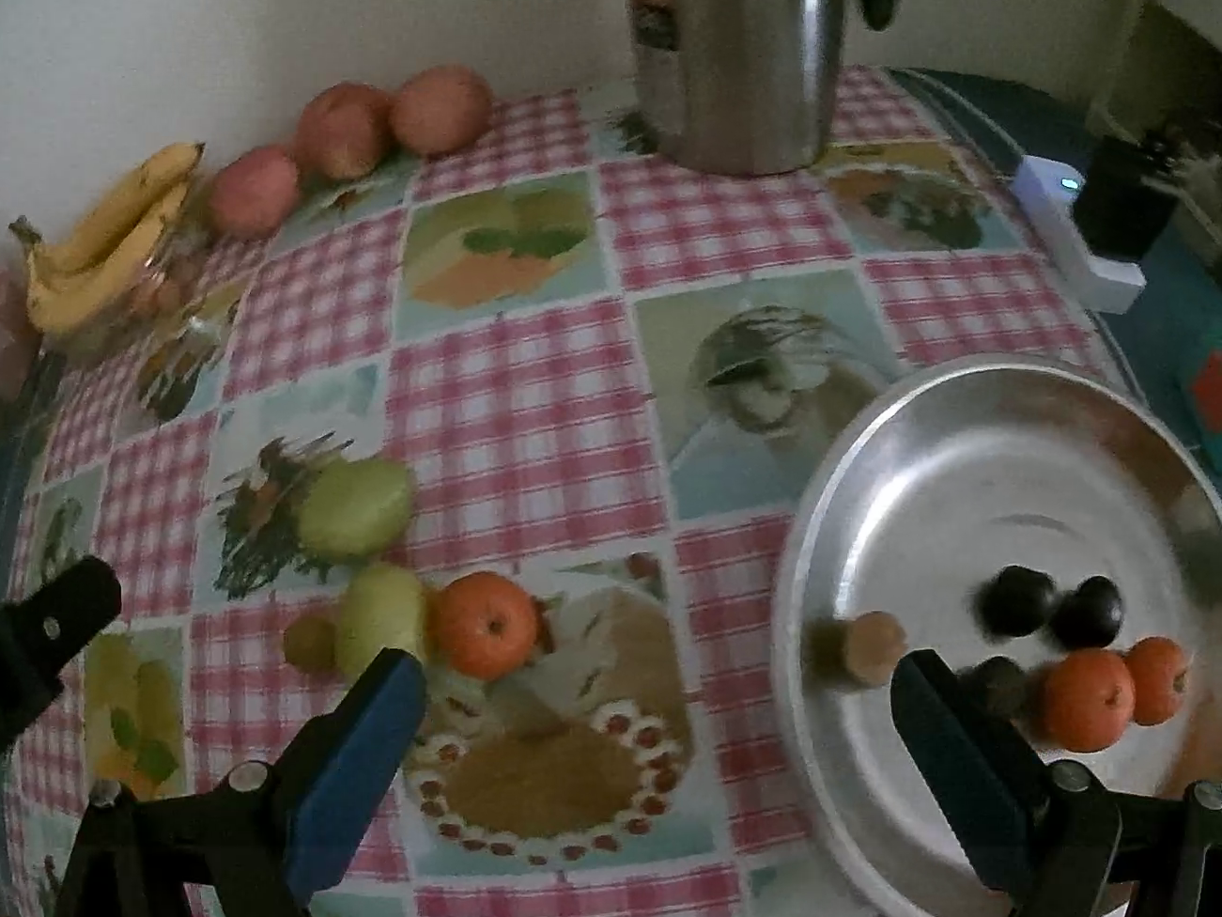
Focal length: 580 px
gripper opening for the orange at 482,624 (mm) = 39
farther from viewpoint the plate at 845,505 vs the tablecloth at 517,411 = tablecloth
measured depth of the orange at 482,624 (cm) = 18.3
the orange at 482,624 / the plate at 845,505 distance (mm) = 133
